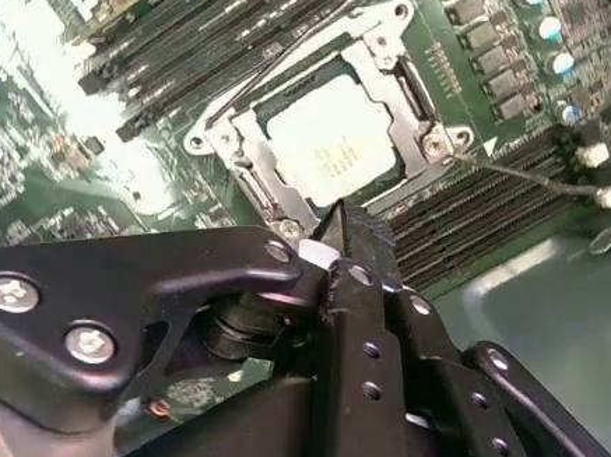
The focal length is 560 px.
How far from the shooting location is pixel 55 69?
219 millimetres

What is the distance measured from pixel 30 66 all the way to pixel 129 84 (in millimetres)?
39

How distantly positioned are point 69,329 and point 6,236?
19.9 centimetres

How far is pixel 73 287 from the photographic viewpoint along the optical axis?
79 mm

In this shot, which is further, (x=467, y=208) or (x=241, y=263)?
(x=467, y=208)

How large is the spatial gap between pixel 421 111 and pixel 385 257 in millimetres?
97

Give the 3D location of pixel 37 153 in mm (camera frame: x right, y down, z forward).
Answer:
(-110, -31, 230)

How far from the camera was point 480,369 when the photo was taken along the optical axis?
0.377ft

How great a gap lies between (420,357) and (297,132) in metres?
0.134

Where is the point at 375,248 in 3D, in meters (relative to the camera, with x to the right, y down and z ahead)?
(0.019, 0.006, 0.153)

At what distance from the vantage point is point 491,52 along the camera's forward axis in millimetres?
217

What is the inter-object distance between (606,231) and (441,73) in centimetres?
9.9

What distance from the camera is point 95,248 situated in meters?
0.089

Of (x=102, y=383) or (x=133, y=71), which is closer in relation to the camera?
(x=102, y=383)

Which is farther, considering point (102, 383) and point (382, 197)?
point (382, 197)

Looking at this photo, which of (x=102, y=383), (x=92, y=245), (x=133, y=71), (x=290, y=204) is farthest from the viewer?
(x=290, y=204)

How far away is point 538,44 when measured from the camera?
221 millimetres

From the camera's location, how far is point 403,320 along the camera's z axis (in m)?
0.123

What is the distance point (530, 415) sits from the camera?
10.6 cm

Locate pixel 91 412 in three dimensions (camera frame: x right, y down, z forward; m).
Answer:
(-0.027, 0.023, 0.068)

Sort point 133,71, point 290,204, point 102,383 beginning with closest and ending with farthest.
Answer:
point 102,383 < point 133,71 < point 290,204

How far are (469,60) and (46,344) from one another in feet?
0.657

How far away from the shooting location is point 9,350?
0.065 m
